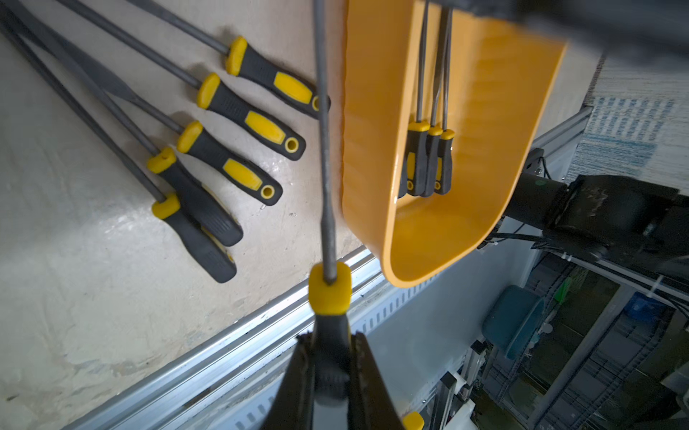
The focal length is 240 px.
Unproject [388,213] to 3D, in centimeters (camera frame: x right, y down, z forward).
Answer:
(2.9, 0.2, 13.4)

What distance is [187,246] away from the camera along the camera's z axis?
130mm

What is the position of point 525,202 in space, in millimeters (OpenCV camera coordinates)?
(238, -8, 301)

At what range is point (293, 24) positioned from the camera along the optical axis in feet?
0.428

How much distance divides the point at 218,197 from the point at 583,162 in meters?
0.679

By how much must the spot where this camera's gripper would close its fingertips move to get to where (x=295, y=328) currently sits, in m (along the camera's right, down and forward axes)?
(-0.037, 0.052, 0.127)

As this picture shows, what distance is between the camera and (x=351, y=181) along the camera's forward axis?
170 millimetres

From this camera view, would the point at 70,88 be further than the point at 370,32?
No

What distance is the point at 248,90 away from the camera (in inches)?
5.16

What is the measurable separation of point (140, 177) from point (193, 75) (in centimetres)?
5.3

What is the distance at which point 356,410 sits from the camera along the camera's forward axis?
0.065 m

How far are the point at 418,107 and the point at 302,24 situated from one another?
10.9 cm

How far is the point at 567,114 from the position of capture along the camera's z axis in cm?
40.2

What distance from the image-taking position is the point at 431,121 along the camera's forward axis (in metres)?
0.214

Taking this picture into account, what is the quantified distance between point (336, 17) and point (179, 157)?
0.379 feet

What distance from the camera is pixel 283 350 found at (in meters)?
0.224

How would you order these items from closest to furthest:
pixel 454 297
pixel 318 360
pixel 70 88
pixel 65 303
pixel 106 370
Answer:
pixel 318 360, pixel 70 88, pixel 65 303, pixel 106 370, pixel 454 297

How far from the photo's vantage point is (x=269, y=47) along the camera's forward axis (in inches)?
5.06

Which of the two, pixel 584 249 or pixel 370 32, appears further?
pixel 584 249

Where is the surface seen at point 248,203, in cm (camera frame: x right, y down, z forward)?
(-5.6, -0.4, 15.5)

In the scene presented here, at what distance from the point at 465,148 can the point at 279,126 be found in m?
0.193

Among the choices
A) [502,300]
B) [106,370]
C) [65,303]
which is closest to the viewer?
[65,303]

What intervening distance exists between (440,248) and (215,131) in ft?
0.614

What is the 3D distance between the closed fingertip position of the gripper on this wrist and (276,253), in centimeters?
9.9

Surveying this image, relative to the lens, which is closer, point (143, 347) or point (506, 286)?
point (143, 347)

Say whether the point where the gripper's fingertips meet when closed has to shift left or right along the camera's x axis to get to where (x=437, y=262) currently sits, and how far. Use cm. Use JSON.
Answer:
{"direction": "right", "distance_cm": 8.2}

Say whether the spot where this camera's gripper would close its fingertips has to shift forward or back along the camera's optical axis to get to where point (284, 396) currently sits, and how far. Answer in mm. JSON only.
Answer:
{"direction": "back", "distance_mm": 37}
